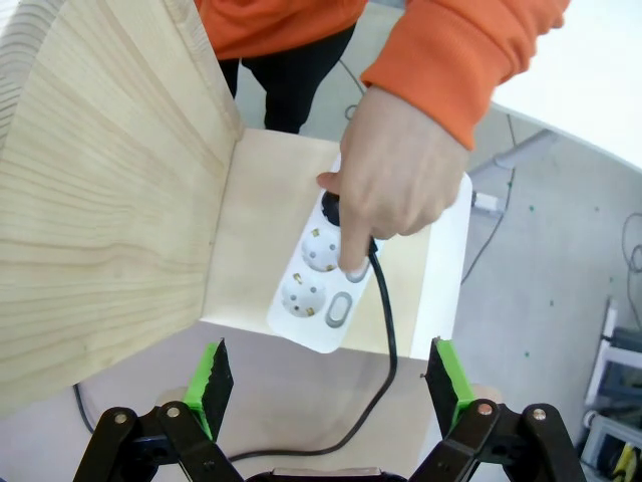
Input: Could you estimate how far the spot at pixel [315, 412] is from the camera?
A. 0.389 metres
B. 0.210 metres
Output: A
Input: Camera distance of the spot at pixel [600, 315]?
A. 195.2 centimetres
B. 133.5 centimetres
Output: B
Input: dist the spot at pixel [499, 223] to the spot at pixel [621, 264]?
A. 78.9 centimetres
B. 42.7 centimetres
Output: A
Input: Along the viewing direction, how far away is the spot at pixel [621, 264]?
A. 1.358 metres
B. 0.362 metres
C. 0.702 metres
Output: A
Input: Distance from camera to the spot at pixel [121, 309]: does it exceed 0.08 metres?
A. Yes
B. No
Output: A
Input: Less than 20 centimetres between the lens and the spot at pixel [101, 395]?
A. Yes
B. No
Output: B
